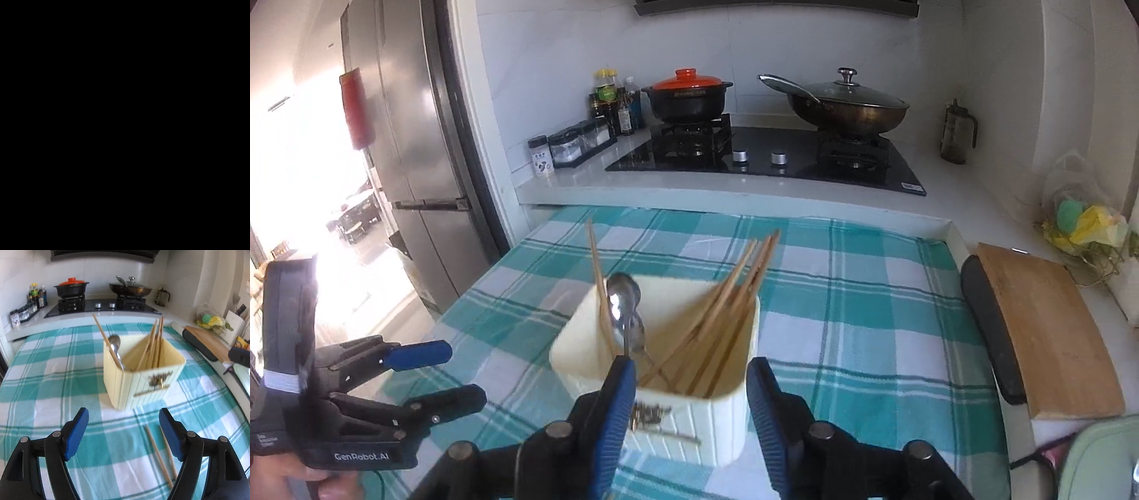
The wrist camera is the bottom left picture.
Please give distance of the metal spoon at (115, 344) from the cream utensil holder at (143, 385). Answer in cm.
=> roughly 11.4 centimeters
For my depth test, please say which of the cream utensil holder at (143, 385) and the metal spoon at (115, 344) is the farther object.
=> the metal spoon
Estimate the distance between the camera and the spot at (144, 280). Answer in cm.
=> roughly 89.9 centimeters
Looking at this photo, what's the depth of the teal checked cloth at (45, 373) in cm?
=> roughly 32.4 centimeters
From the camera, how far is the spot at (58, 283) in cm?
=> roughly 70.7 centimeters
